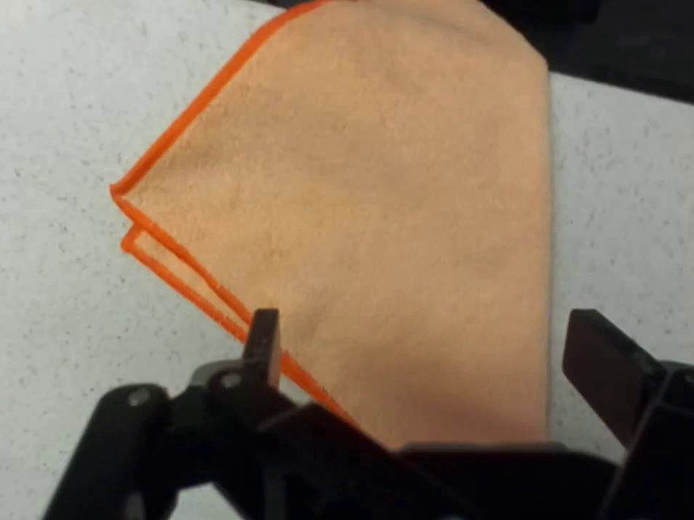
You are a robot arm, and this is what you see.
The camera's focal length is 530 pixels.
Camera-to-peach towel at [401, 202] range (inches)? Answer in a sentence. The peach towel at [401, 202] appears at a camera distance of 9in.
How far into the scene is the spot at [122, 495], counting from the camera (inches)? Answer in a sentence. In this image, the depth of the spot at [122, 495] is roughly 3in.
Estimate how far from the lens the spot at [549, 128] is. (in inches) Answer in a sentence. The distance from the camera to the spot at [549, 128] is 9in.
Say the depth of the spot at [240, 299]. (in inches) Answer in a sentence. The camera is separated from the spot at [240, 299] by 10in.
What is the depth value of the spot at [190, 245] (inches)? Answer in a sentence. In this image, the depth of the spot at [190, 245] is roughly 9in.
